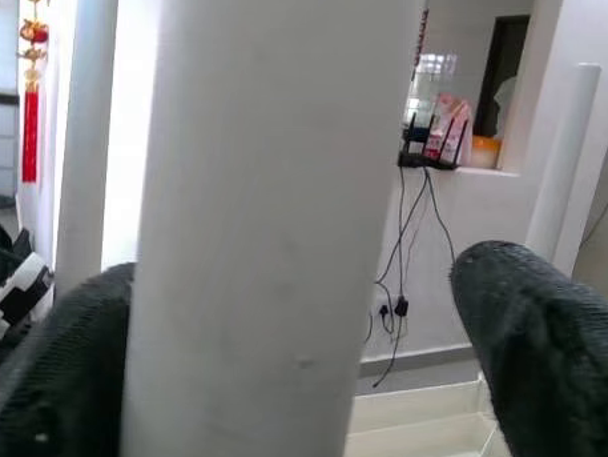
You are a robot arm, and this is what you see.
Prompt: Report the point-to-point distance between the spot at pixel x=311, y=301 and the spot at pixel x=242, y=207. I need it in inches. Leave out the unit.
Response: 0.5

Prompt: Tell me how far into the scene the spot at pixel x=242, y=207 sits, measured from the camera. I need it in inches. Leave out the unit.
Response: 2.3

Prompt: camera to the spot at pixel x=311, y=301 distance pls
I need it in inches. Leave out the unit.
Response: 2.4

